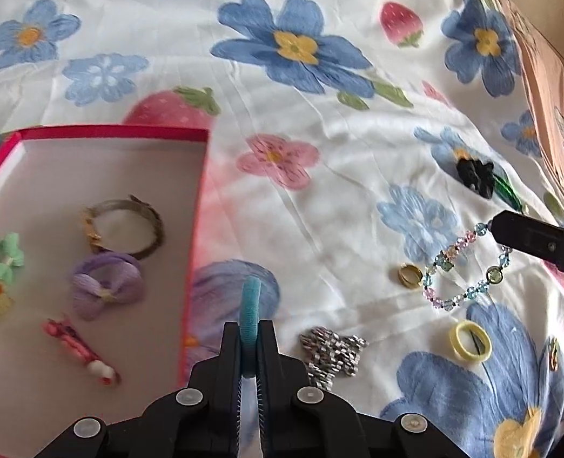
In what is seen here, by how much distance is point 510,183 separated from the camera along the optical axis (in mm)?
450

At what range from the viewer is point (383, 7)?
1.844ft

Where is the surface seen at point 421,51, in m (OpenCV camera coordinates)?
(0.323, -0.401, 0.627)

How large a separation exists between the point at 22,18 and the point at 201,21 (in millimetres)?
291

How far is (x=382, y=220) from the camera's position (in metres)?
0.30

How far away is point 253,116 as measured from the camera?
1.179 ft

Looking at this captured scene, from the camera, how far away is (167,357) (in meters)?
0.18

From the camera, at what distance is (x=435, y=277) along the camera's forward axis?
268 millimetres

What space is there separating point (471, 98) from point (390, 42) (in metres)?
0.24

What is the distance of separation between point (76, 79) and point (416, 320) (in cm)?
45.5

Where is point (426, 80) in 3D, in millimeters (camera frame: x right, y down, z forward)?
(320, -322, 625)

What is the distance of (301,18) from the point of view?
0.52 meters

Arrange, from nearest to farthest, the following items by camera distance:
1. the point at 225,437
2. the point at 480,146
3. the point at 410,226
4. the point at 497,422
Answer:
1. the point at 225,437
2. the point at 497,422
3. the point at 410,226
4. the point at 480,146

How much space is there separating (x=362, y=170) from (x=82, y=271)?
0.28 metres

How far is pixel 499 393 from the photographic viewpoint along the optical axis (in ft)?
0.63

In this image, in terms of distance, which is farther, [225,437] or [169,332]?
[169,332]

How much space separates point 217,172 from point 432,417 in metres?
0.26

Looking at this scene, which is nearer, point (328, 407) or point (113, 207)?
point (328, 407)

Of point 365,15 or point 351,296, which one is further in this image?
point 365,15

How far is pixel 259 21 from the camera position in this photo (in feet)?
1.62

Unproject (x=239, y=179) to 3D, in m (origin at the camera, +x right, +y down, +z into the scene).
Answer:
(-0.038, -0.045, 0.297)

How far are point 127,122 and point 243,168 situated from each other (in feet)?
0.49

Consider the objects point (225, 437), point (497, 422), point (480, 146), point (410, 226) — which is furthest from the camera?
point (480, 146)
